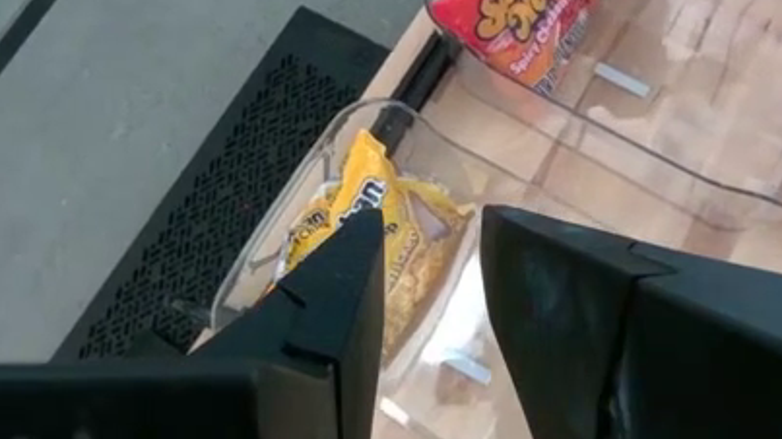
Question: What up/down adjustment of the end effector, in its own frame, centers it on the yellow packet at 406,251 (cm)?
Answer: 14.4 down

Question: How far forward along the tool axis does the yellow packet at 406,251 sit relative to the gripper's fingertips (cm)?
Answer: 23.5

